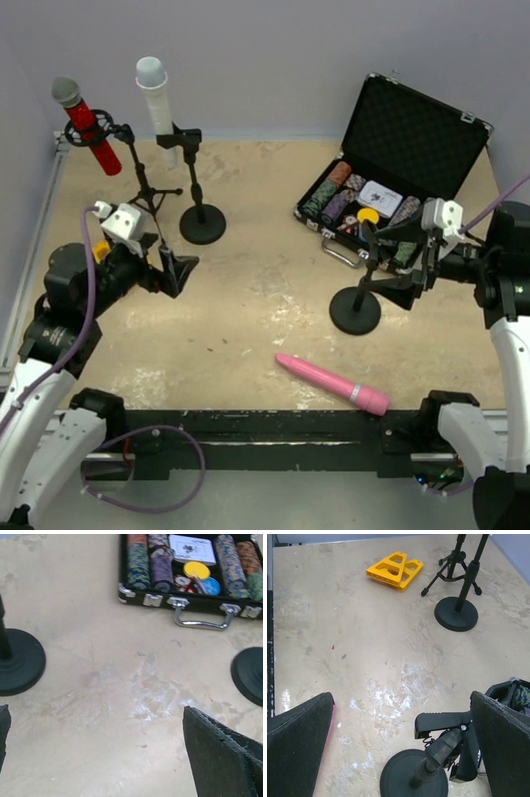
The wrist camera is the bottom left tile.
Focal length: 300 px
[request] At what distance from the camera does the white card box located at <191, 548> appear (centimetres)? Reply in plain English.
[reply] Maybe 60.5 cm.
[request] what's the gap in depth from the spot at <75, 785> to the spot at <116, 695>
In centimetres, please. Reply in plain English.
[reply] 7.5 cm.
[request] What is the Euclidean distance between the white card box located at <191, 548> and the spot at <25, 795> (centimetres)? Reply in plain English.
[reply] ~53.4 cm
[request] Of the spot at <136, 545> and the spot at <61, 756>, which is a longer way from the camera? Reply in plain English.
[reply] The spot at <136, 545>, I'd say.
